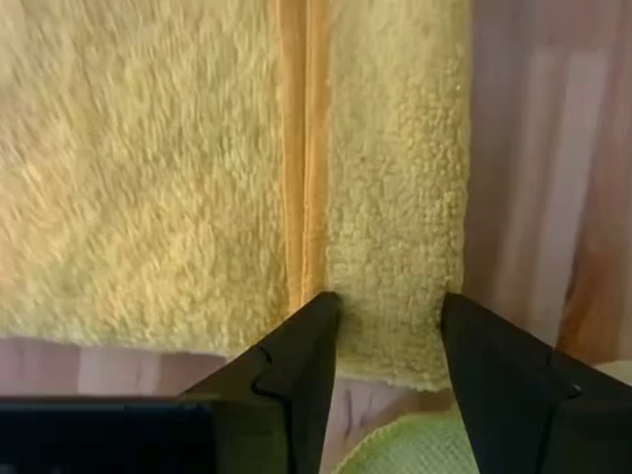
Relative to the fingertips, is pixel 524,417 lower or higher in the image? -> lower
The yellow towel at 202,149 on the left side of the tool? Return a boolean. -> true
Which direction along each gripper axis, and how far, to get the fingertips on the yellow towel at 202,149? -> left: 0.051 m, up: 0.040 m, forward: 0.015 m
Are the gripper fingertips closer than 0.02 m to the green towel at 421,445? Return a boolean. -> false
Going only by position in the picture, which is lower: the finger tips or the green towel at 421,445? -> the green towel at 421,445
